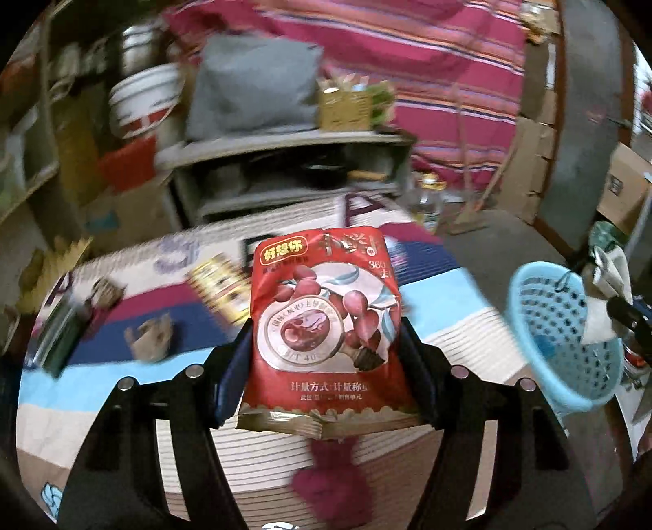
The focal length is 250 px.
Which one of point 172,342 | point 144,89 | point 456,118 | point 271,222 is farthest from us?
point 456,118

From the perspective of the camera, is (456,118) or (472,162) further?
(472,162)

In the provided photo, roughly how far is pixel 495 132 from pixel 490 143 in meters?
0.08

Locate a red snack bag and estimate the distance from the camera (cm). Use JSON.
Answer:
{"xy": [322, 285], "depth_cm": 11.1}

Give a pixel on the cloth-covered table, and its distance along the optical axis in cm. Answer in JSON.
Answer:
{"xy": [440, 285], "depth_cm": 26.8}

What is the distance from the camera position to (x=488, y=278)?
3.175 feet

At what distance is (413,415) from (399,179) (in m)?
0.83

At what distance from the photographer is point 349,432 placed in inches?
3.09

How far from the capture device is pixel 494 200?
4.562 ft

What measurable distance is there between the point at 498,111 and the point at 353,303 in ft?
5.23

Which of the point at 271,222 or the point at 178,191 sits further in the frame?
the point at 178,191

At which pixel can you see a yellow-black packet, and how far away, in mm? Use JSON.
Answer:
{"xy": [222, 285], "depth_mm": 272}

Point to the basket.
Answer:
(562, 334)

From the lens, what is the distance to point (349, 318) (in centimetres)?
10.3

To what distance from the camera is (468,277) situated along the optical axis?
0.911 ft

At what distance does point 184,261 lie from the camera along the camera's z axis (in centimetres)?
32.7

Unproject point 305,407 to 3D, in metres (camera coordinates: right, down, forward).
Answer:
(-0.008, 0.057, 0.085)

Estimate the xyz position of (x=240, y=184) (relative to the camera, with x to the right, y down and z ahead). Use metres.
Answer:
(-0.290, -0.255, 0.797)

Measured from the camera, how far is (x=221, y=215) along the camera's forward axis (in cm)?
81.1

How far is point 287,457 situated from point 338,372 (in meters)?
0.13

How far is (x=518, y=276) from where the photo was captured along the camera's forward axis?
0.27 metres
